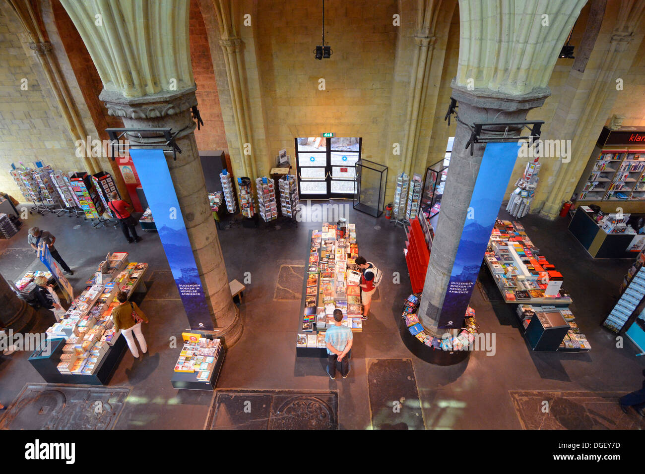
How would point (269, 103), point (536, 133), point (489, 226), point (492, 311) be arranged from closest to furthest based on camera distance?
1. point (536, 133)
2. point (489, 226)
3. point (492, 311)
4. point (269, 103)

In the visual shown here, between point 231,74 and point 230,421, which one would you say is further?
point 231,74

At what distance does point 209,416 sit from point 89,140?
1120 cm

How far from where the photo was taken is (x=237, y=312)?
945 centimetres

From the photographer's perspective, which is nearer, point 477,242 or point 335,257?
point 477,242

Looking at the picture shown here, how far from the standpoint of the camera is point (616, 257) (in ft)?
37.8

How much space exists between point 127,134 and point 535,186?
43.2 feet

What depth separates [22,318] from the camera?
380 inches

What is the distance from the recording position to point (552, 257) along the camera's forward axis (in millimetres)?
11688

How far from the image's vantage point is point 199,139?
1377 centimetres

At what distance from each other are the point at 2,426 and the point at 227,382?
4.68 meters

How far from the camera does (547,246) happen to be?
1217cm

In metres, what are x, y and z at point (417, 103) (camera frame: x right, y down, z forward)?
(3.04, -4.30, 11.43)

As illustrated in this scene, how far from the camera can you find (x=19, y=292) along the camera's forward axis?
1007cm

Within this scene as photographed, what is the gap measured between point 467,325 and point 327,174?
327 inches

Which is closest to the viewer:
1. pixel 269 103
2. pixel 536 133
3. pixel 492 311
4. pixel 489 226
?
pixel 536 133

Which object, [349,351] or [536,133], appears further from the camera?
[349,351]

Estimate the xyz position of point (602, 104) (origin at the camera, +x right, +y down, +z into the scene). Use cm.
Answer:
(898, -426, 1138)

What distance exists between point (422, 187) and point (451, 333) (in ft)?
20.3

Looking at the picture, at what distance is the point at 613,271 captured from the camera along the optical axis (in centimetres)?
1108

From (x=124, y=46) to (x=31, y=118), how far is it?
11.0 metres

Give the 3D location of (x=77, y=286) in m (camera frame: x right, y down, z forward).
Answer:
(-7.56, 1.54, 10.94)

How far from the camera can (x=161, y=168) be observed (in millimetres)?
6500
